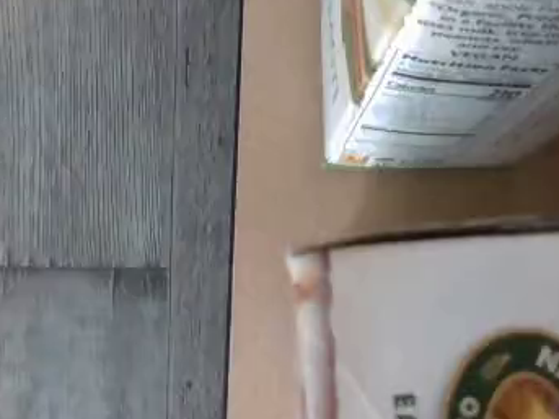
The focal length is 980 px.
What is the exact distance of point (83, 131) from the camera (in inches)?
16.18

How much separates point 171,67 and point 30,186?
2.99 inches

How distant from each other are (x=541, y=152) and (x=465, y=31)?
0.505 feet

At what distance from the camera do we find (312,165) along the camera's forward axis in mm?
329

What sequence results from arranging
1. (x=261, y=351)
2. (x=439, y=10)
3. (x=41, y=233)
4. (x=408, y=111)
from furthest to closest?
(x=41, y=233) → (x=261, y=351) → (x=408, y=111) → (x=439, y=10)

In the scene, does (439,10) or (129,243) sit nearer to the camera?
(439,10)

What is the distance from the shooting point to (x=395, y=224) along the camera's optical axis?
32.6 cm

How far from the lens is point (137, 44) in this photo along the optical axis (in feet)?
1.372

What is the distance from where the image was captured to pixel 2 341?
15.55 inches

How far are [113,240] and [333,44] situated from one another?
0.161 meters

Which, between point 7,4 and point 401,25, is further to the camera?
point 7,4

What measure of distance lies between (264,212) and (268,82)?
4.5cm

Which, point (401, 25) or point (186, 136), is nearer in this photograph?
point (401, 25)

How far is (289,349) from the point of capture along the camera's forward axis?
0.320 metres

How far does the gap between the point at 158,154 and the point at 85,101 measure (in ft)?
0.122

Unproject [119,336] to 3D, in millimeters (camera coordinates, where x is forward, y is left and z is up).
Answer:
(396, 64, -51)

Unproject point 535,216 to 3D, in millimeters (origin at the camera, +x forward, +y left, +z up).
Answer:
(326, -86, -2)

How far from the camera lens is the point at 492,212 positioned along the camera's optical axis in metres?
0.329

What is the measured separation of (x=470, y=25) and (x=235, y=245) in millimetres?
157

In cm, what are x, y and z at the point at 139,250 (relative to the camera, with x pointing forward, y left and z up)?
(40.3, 5.7, -1.7)

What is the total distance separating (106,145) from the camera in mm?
410

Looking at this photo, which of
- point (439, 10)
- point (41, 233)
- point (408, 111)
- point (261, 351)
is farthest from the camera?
point (41, 233)

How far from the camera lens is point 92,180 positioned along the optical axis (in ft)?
1.336
